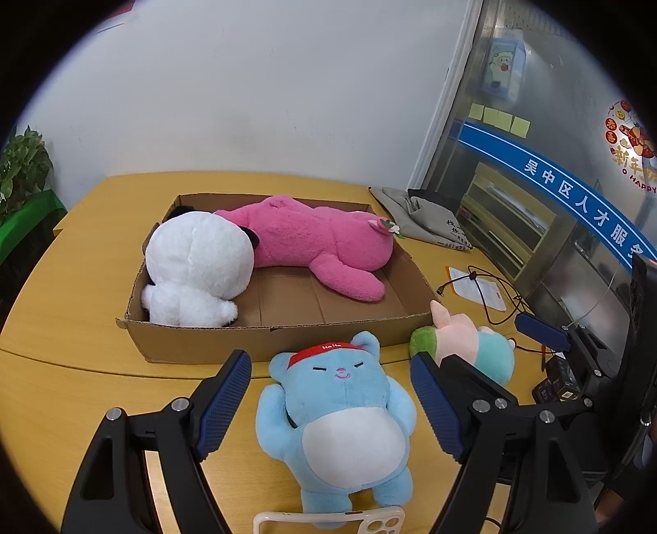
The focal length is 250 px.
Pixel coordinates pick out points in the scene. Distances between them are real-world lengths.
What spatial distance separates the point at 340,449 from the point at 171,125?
975mm

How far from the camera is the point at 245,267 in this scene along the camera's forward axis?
33.2cm

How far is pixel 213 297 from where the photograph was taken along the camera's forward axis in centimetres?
29.6

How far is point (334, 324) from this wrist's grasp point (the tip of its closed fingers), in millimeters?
166

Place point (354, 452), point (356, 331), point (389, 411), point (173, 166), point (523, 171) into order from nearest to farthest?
1. point (354, 452)
2. point (389, 411)
3. point (356, 331)
4. point (523, 171)
5. point (173, 166)

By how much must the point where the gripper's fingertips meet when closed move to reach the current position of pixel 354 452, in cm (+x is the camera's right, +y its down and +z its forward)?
(2.1, 11.3, 5.4)

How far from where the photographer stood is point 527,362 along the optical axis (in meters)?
0.44

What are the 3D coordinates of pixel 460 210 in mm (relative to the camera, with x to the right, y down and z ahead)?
(552, -311, 947)

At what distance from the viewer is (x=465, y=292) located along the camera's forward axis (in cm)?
57.3

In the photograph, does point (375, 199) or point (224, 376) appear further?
point (375, 199)

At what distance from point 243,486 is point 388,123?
109.6cm

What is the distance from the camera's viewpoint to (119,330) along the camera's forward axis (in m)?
0.27

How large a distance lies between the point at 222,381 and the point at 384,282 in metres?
0.45

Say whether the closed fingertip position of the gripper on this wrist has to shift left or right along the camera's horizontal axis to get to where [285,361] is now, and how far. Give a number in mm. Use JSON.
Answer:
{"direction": "left", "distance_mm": 51}

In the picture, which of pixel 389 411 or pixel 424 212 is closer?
pixel 389 411

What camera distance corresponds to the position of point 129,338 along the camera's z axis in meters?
0.27

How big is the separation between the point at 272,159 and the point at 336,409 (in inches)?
34.03

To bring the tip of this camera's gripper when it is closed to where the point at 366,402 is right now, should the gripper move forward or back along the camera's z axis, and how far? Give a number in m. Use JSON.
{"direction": "forward", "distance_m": 0.087}

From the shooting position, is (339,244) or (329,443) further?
(339,244)

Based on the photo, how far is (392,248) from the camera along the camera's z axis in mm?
470

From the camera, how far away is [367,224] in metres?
0.44

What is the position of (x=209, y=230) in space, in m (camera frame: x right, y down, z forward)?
(-0.152, -0.067, 0.287)

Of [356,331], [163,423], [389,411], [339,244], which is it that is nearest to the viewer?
[163,423]

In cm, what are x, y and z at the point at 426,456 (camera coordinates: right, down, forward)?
(12.8, 23.0, 26.2)

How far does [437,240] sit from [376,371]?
1.971 ft

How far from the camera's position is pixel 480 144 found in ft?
2.54

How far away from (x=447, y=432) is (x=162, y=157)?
101.6 centimetres
